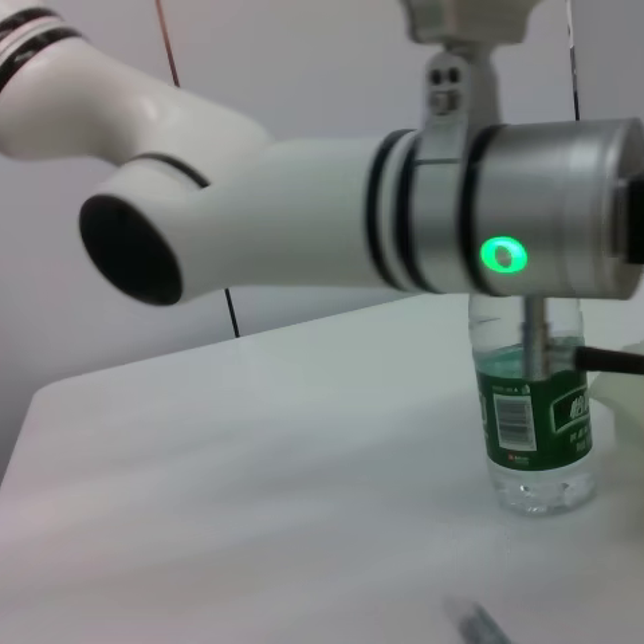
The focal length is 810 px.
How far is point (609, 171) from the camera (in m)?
0.276
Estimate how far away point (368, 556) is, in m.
0.423
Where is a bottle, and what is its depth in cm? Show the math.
Location: (534, 412)
Edge pixels: (481, 407), (588, 398)
Span in pixels = √((588 - 481)² + (407 - 398)²) = 107 px
Physical span ≈ 5.6 cm
Depth = focal length × physical span / span in pixels = 810 × 5.6 / 107 = 42.4 cm
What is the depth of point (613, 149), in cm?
28.0
